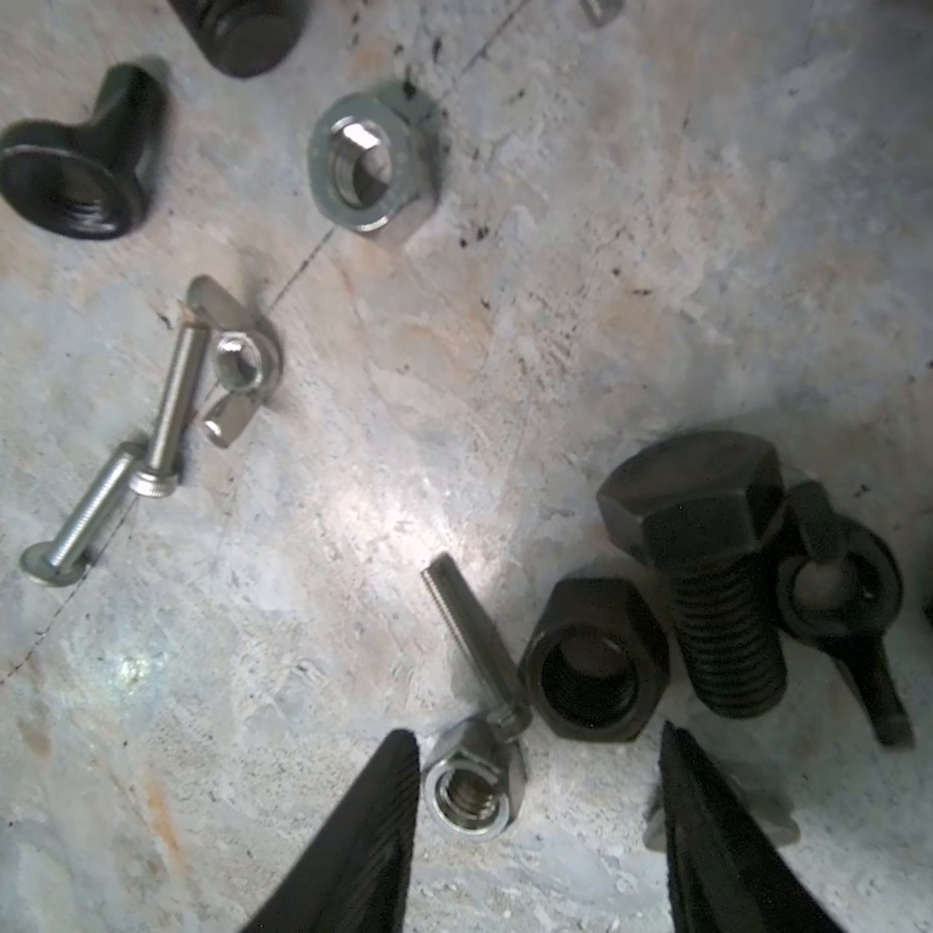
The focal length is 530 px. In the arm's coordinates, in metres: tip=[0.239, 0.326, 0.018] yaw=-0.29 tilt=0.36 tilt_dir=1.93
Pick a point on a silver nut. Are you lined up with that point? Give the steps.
Silver nut: pixel (472, 796)
Going straight down, the gripper lands at: (535, 720)
Offset right in the picture ≈ -0.012 m
Offset up in the picture ≈ -0.015 m
Picture right, in the arm's axes = (cos(yaw), sin(yaw)) = (cos(-0.29), sin(-0.29)) = (0.958, -0.286)
Picture up, in the arm's axes = (-sin(yaw), cos(yaw)) = (0.286, 0.958)
Move = offset right × picture right + offset up × picture up = -0.012 × (0.958, -0.286) + (-0.015) × (0.286, 0.958) = (-0.016, -0.011) m
New position = tip + move = (0.239, 0.326) + (-0.016, -0.011) = (0.223, 0.315) m
Distance to move = √((-0.016)² + (-0.011)²) = 0.019 m
Lined up (within 0.02 m)? 0.019 < 0.02, so yes
